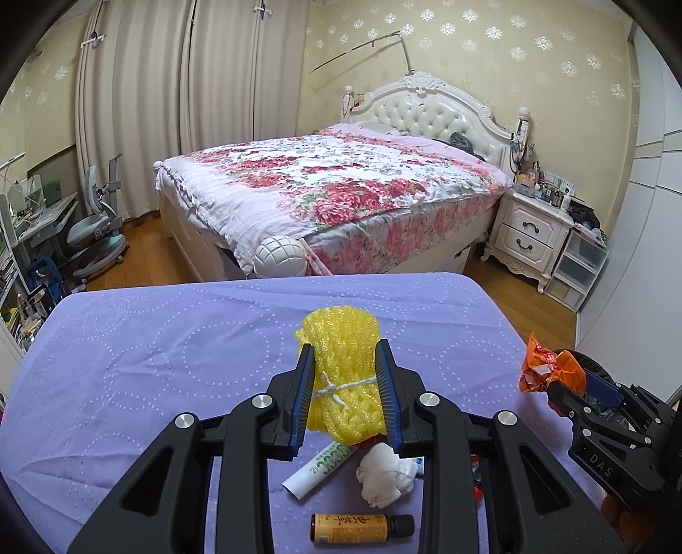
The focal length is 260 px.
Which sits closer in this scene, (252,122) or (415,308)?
(415,308)

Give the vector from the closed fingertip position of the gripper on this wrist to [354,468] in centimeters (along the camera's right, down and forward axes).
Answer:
(0.8, 10.8, 3.8)

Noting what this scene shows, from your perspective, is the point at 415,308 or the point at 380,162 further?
the point at 380,162

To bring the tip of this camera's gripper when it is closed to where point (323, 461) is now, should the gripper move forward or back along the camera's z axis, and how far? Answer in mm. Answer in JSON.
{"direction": "forward", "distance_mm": 32}

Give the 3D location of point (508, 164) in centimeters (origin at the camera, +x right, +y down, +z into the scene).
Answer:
(124.3, -92.7, 153.8)

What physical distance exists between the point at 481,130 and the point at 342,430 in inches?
87.81

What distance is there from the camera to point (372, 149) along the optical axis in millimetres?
1462

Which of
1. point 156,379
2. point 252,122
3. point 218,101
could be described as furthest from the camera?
point 252,122

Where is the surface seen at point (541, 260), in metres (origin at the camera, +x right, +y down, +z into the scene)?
(1.296, -0.174, 1.356)

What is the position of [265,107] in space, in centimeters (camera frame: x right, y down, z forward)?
(-86.3, -194.4, 226.0)

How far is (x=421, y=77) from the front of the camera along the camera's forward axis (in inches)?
65.15

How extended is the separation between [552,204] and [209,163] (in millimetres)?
2079

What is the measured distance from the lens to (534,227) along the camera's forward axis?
1.321m

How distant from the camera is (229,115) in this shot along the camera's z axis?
2041 mm

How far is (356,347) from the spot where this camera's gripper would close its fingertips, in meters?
0.007

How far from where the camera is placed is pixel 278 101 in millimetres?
2322

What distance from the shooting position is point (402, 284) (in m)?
0.364

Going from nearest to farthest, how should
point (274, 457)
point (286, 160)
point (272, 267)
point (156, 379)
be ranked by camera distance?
1. point (274, 457)
2. point (156, 379)
3. point (272, 267)
4. point (286, 160)

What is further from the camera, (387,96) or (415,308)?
(387,96)

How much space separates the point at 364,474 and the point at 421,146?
191.6cm

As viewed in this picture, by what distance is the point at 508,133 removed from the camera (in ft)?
4.687

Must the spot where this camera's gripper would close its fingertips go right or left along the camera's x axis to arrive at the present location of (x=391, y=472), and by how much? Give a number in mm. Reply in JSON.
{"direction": "right", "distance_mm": 31}

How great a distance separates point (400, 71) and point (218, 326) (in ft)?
8.779

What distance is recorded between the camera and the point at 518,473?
0.132ft

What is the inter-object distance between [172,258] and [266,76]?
213.3 cm

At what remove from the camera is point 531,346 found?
0.179 metres

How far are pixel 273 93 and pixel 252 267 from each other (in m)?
2.805
